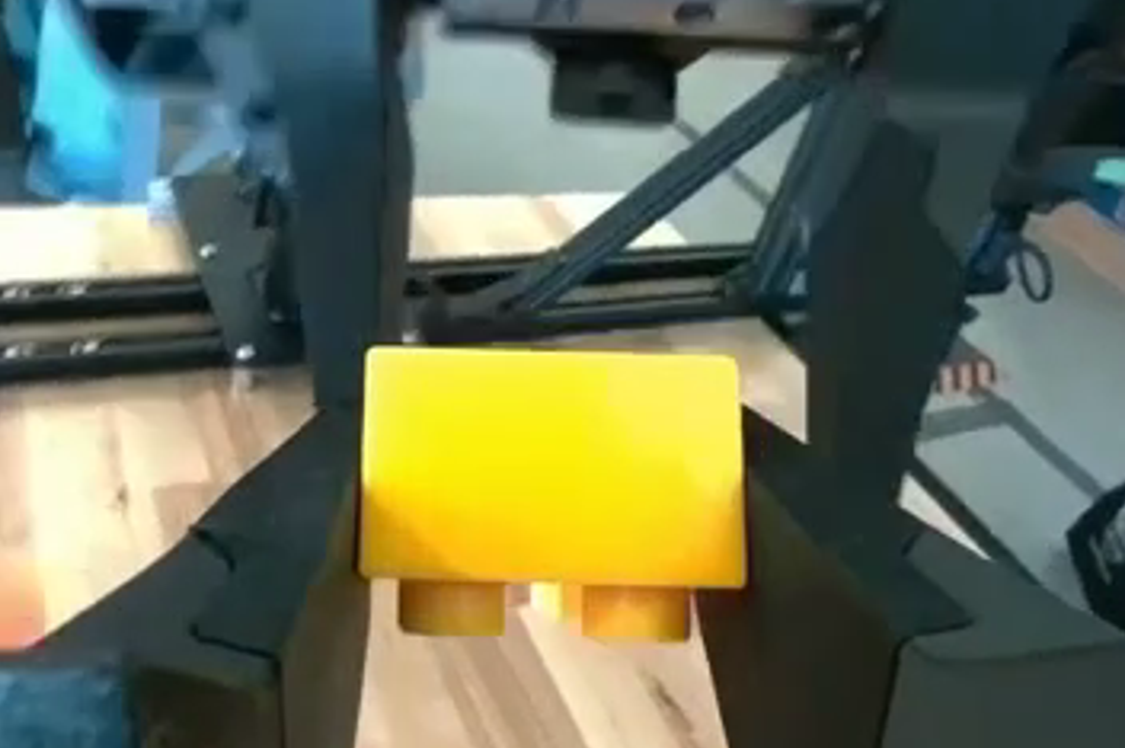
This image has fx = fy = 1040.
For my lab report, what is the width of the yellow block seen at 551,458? 2.0 centimeters
